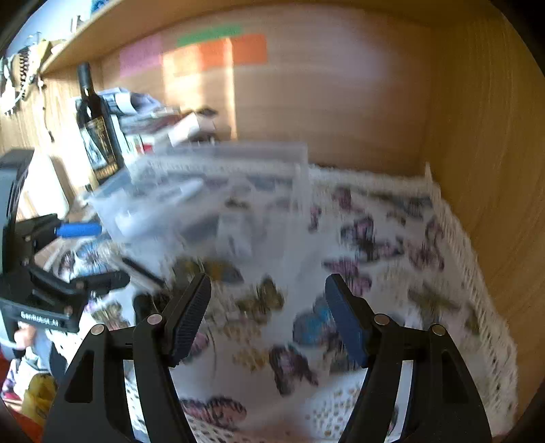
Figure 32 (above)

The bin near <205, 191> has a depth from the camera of thirty-two centimetres.
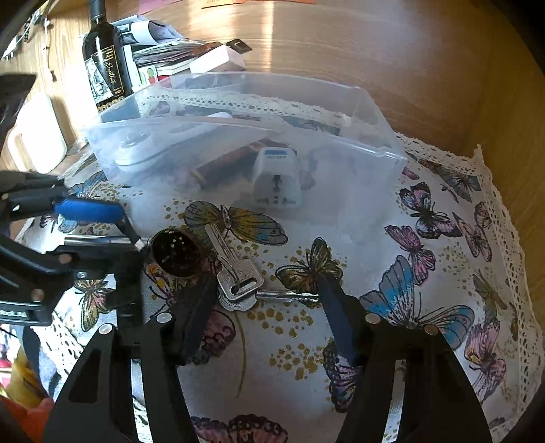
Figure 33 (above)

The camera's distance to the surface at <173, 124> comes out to ten centimetres.
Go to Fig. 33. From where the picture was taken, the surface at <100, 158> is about fifteen centimetres away.
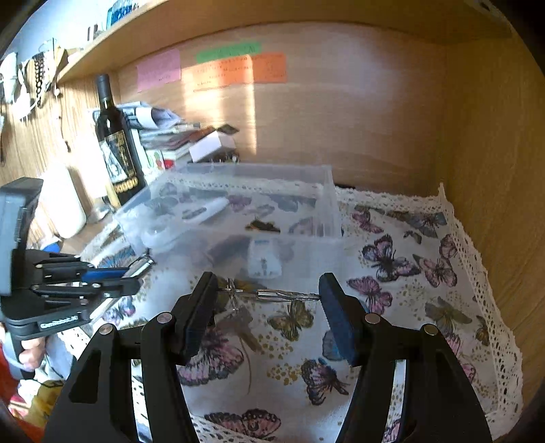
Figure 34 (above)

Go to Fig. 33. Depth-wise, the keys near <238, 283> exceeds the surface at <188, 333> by five centimetres.
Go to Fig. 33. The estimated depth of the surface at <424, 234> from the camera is fifteen centimetres.
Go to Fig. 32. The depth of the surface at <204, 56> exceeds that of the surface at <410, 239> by seven centimetres.
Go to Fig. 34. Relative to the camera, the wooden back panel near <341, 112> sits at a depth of thirty-three centimetres.
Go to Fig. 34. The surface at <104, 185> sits thirty-six centimetres from the camera.
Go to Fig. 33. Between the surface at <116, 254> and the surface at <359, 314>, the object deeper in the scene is the surface at <116, 254>.
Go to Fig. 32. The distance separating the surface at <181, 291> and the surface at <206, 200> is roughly fifteen centimetres.
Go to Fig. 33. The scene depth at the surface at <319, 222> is fifteen centimetres.
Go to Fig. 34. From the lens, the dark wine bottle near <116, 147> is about twenty-nine centimetres away.
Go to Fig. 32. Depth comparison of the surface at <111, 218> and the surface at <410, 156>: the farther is the surface at <410, 156>.
